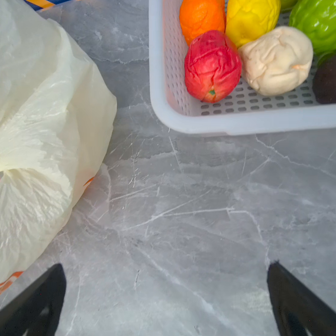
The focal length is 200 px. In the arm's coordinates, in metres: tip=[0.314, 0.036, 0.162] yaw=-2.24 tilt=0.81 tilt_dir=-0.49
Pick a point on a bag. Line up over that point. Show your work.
Bag: pixel (24, 123)
Going straight down, the gripper lands at: (187, 248)
Error right in the image ≈ -0.124 m
Error up in the image ≈ 0.099 m
Image right, in the arm's axes = (cos(yaw), sin(yaw)) = (cos(-2.24), sin(-2.24)) = (-0.620, -0.784)
Image up, in the arm's axes = (-sin(yaw), cos(yaw)) = (0.784, -0.620)
Move = error right * image right + error up * image up = -0.124 * (-0.620, -0.784) + 0.099 * (0.784, -0.620) = (0.154, 0.036) m
Target = tip + move = (0.314, 0.036) + (0.154, 0.036) = (0.468, 0.072) m
Distance to move = sqrt(0.154^2 + 0.036^2) = 0.158 m
Lined up already (within 0.02 m)? 0.158 >= 0.02, so no
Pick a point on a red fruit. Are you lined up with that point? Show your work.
Red fruit: pixel (211, 65)
Going straight down, the gripper lands at: (187, 248)
Error right in the image ≈ 0.038 m
Error up in the image ≈ 0.176 m
Image right, in the arm's axes = (cos(yaw), sin(yaw)) = (cos(-2.24), sin(-2.24)) = (-0.620, -0.784)
Image up, in the arm's axes = (-sin(yaw), cos(yaw)) = (0.784, -0.620)
Move = error right * image right + error up * image up = 0.038 * (-0.620, -0.784) + 0.176 * (0.784, -0.620) = (0.114, -0.139) m
Target = tip + move = (0.314, 0.036) + (0.114, -0.139) = (0.428, -0.103) m
Distance to move = sqrt(0.114^2 + (-0.139)^2) = 0.180 m
Lined up (within 0.02 m)? 0.180 >= 0.02, so no
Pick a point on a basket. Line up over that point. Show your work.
Basket: pixel (291, 120)
Going straight down, the gripper lands at: (187, 248)
Error right in the image ≈ 0.088 m
Error up in the image ≈ 0.091 m
Image right, in the arm's axes = (cos(yaw), sin(yaw)) = (cos(-2.24), sin(-2.24)) = (-0.620, -0.784)
Image up, in the arm's axes = (-sin(yaw), cos(yaw)) = (0.784, -0.620)
Move = error right * image right + error up * image up = 0.088 * (-0.620, -0.784) + 0.091 * (0.784, -0.620) = (0.017, -0.125) m
Target = tip + move = (0.314, 0.036) + (0.017, -0.125) = (0.331, -0.089) m
Distance to move = sqrt(0.017^2 + (-0.125)^2) = 0.126 m
Lined up already (within 0.02 m)? 0.126 >= 0.02, so no
